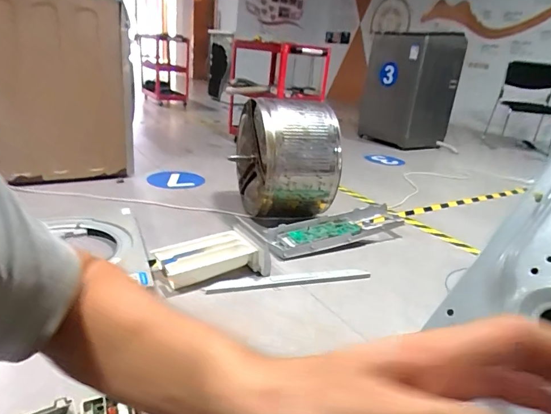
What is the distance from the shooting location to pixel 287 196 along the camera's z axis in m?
1.578

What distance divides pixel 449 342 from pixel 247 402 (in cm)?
8.6

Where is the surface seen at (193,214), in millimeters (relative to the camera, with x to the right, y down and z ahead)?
(-348, 31, 1741)

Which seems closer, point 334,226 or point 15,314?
point 15,314

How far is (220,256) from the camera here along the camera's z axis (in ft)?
4.424

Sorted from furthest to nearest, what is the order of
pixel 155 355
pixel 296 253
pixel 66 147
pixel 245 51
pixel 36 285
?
pixel 245 51 > pixel 66 147 > pixel 296 253 > pixel 36 285 > pixel 155 355

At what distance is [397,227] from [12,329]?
1.544 metres

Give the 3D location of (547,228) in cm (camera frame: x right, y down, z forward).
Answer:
(21.4, 1.6, 31.9)

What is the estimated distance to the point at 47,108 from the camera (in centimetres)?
178.1

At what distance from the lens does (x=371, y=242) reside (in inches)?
62.01

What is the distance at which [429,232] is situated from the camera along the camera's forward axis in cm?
171.2

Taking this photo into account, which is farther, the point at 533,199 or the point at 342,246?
the point at 342,246

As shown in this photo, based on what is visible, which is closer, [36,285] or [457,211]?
[36,285]

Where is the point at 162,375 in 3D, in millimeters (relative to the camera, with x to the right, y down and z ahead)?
(-61, 92, 223)

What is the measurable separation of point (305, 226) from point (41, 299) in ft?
4.265

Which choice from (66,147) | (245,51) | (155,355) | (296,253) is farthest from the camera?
(245,51)

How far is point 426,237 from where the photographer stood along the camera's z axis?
1.662 metres

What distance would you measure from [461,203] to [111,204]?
1645mm

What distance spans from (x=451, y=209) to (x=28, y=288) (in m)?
1.995

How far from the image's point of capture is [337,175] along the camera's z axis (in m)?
1.660

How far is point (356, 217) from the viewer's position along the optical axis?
5.318 ft

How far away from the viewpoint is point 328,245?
1.455 m

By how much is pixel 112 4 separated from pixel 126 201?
785 millimetres
